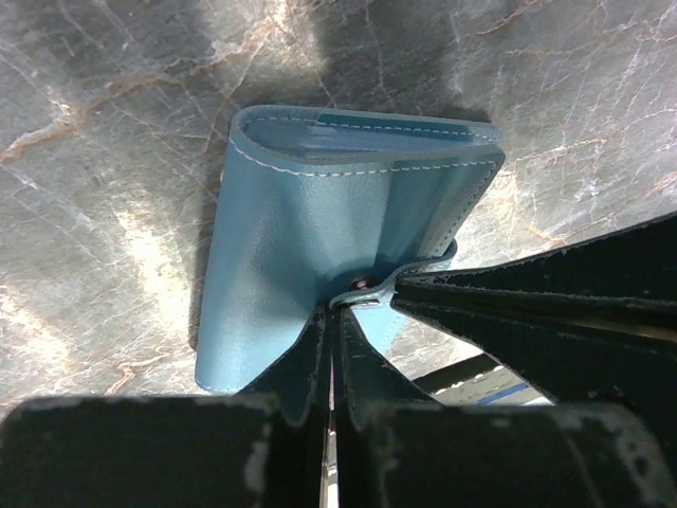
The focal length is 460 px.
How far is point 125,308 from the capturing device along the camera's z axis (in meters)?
0.135

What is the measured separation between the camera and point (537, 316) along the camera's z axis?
0.096 metres

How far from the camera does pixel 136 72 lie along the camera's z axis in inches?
3.42

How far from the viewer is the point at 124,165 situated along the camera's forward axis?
100 millimetres

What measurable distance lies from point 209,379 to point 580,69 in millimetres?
153

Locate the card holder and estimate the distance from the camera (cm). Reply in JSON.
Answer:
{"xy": [306, 222], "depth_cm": 11.3}

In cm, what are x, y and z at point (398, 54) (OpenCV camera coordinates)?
(1.4, -4.5, 10.4)

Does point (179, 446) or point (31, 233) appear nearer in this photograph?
point (179, 446)

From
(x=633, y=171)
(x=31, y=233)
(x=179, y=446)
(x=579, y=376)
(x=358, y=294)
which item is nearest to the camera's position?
(x=179, y=446)

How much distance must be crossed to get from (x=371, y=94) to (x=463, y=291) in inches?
2.08

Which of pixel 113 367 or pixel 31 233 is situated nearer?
pixel 31 233

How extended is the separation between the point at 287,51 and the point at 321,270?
5.8 cm

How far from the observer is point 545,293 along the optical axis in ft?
0.309

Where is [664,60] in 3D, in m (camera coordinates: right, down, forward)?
(0.099, -0.059, 0.139)

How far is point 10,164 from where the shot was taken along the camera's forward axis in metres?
0.091

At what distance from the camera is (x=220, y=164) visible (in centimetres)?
10.9

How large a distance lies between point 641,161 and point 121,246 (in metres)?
0.188

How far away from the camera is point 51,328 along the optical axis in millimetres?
130
